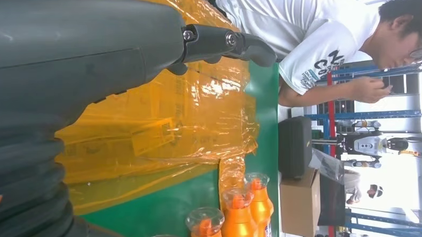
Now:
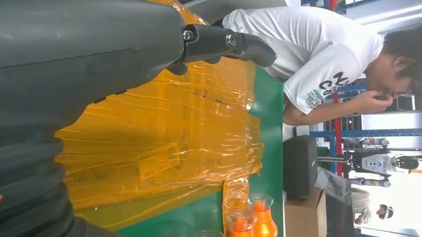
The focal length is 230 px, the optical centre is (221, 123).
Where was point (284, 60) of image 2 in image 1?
[279, 40]
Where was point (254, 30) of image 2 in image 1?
[248, 8]
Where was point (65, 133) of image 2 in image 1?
hidden
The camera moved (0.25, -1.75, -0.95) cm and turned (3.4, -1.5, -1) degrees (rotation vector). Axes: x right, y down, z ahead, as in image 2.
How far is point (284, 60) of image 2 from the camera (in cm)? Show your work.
Match in image 1: (279, 40)
Lens distortion: small
Without the rotation = (279, 40) rotated by (-3.4, 1.5, 1) degrees = (286, 56)
Disparity in y = 56 - 60 = -4 px, too small to triangulate
Depth: about 88.5 cm
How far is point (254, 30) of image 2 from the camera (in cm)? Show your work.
Match in image 1: (248, 8)
Lens distortion: small
Without the rotation = (248, 8) rotated by (-3.4, 1.5, 1) degrees = (255, 25)
Disparity in y = 25 - 30 = -5 px, too small to triangulate
Depth: about 91.1 cm
